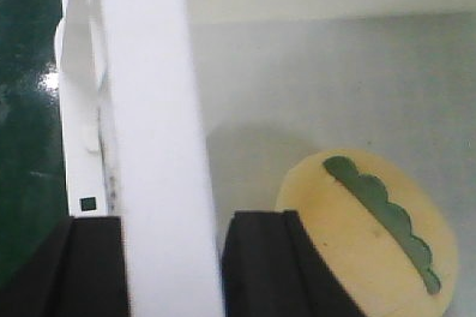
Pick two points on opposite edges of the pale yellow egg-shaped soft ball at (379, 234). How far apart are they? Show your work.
Physical size ≈ 9.1 cm
Edges: (313, 155), (444, 311)
Size in pixels = √((444 - 313)² + (311 - 155)²) = 204 px
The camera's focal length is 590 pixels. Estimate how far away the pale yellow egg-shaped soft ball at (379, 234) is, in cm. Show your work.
Distance = focal length × physical size / size in pixels = 590 × 9.1 / 204 = 26.3 cm
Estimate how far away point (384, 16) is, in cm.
36.9
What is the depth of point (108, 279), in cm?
9.1
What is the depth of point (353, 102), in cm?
35.0
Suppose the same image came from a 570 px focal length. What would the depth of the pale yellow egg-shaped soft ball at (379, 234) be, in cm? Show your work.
Distance = focal length × physical size / size in pixels = 570 × 9.1 / 204 = 25.4 cm
